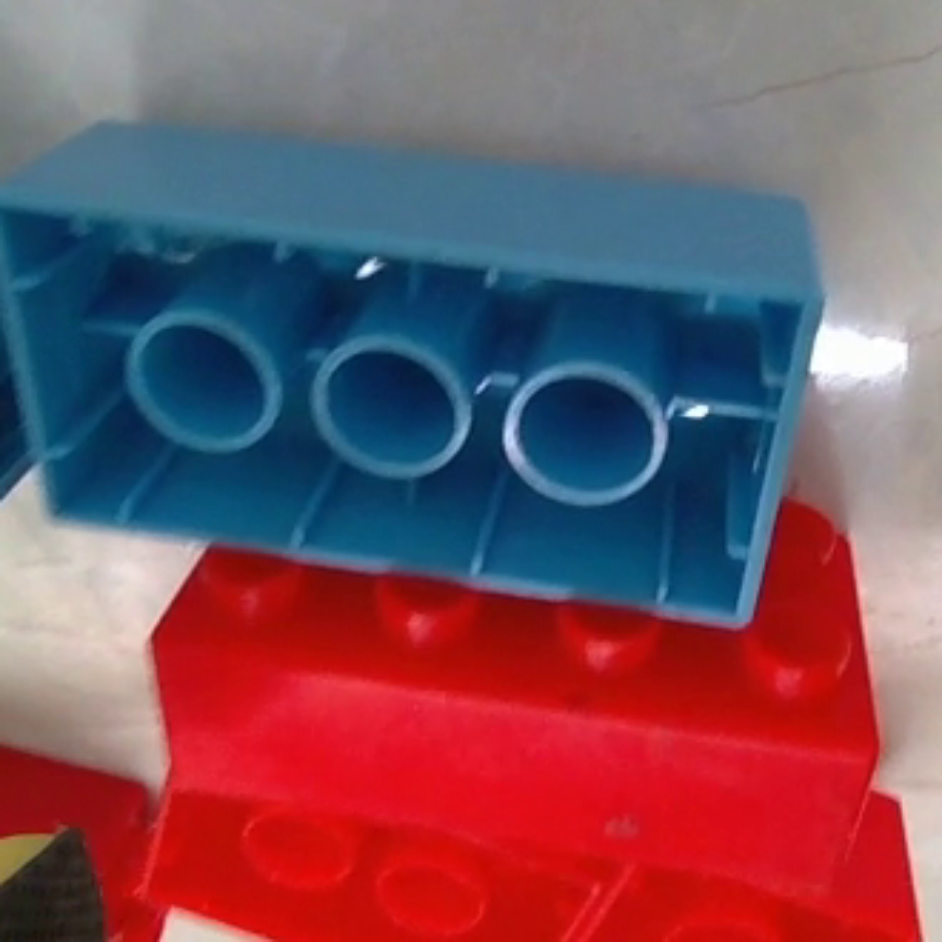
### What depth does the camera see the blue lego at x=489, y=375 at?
I'd estimate 3.7 in.

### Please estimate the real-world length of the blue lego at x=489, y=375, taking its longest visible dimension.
Somewhere around 2.5 in.

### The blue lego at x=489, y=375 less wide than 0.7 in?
No.

